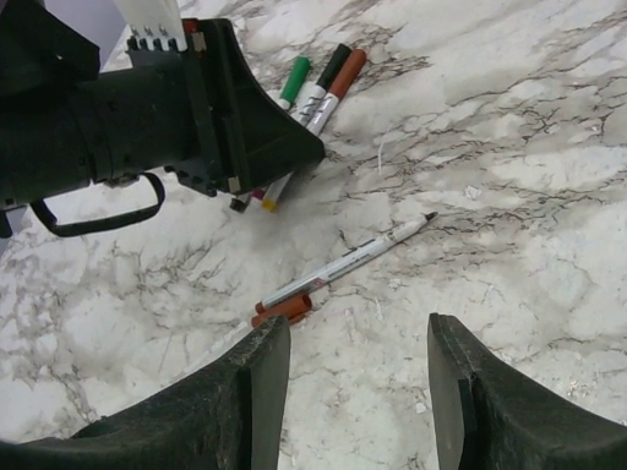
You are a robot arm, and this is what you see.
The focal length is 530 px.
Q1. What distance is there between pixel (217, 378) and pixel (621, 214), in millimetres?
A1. It's about 217 mm.

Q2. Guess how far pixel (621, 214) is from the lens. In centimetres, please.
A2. 23.6 cm or so.

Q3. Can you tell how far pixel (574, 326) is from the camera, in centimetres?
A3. It's 22.8 cm away.

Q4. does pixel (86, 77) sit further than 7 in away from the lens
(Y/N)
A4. Y

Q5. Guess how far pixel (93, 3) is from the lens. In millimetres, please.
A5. I'd estimate 801 mm.

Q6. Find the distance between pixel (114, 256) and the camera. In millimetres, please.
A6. The camera is 521 mm from pixel (114, 256).

